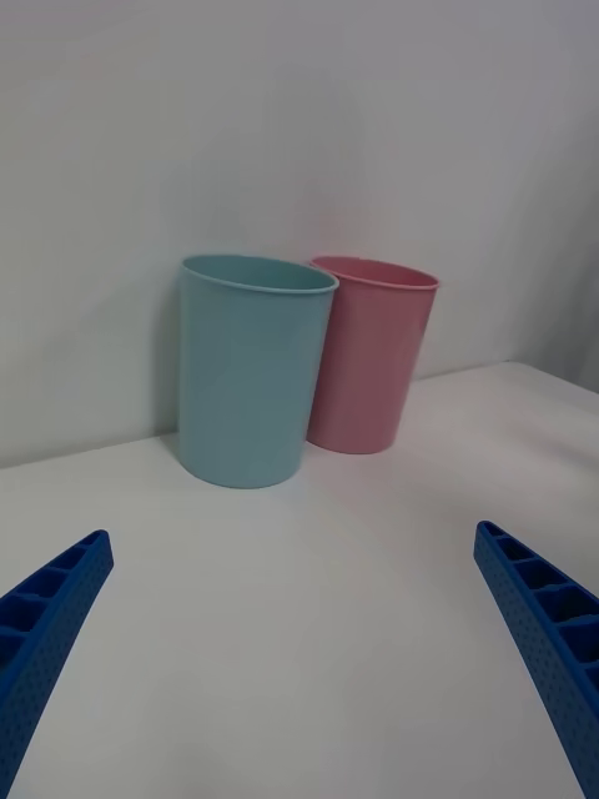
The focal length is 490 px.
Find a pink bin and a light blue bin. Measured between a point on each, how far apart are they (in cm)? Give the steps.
Pink bin: at (368, 363), depth ≈ 58.3 cm
Light blue bin: at (243, 373), depth ≈ 47.5 cm
Difference in the image plane ≈ 13.7 cm
Depth difference = 58.3 - 47.5 = 10.8 cm
Distance = √(difference in the image plane² + depth difference²) = √(13.7² + 10.8²) = 17.4 cm
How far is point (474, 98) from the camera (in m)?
0.704
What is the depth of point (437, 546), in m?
0.489
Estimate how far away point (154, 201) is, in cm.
50.0
